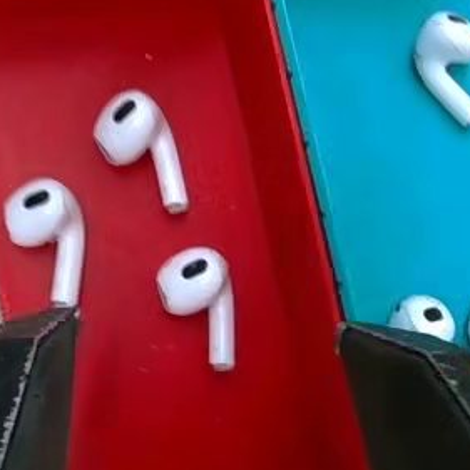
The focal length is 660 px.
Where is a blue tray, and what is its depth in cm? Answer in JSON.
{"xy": [418, 193], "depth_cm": 18.8}
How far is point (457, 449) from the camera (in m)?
0.070
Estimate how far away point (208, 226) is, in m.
0.180
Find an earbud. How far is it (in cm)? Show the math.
Position in the image: (129, 127)
Opposite edges: (106, 106), (185, 185)
Span in the image = √((185 - 106)² + (185 - 106)²) = 112 px
True span ≈ 2.9 cm
Depth = focal length × true span / span in the image = 660 × 2.9 / 112 = 17.1 cm
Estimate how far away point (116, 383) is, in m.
0.171
